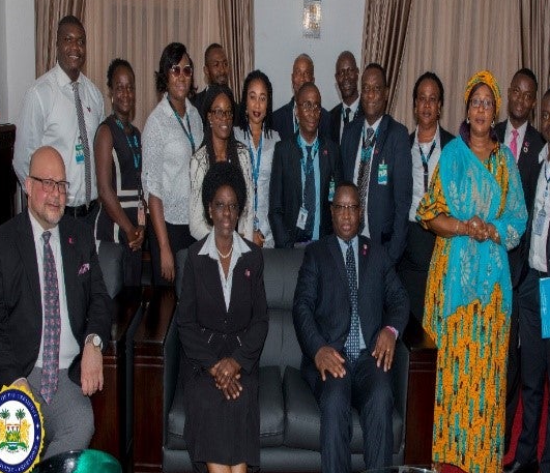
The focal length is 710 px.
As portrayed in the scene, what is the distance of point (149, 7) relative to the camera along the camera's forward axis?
6.45m

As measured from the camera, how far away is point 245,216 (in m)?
4.01

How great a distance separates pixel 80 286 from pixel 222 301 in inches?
26.9

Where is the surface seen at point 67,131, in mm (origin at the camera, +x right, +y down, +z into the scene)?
(-1255, -634, 4360)

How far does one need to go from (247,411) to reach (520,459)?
5.06 ft

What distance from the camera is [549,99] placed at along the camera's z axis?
338cm

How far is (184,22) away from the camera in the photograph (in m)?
6.49

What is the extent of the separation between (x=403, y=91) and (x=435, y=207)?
11.8 feet

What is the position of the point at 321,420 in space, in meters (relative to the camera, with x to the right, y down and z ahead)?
(0.21, 0.83, 3.22)

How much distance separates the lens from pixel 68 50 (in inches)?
171

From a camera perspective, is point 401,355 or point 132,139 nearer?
point 401,355

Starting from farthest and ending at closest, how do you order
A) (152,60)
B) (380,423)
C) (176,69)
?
1. (152,60)
2. (176,69)
3. (380,423)

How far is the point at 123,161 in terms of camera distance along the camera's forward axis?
14.0 feet

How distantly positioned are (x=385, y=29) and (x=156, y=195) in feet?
11.4

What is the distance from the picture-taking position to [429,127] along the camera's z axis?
4348mm

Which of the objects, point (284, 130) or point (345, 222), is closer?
point (345, 222)

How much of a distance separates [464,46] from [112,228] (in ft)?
13.7

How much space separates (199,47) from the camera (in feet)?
21.4

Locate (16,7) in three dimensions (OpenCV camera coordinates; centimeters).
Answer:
(-225, -199, 627)

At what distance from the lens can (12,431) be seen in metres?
2.51

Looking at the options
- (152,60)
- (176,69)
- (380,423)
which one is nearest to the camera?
(380,423)

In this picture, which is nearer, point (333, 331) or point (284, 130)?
point (333, 331)

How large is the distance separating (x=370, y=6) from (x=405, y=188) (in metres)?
3.08
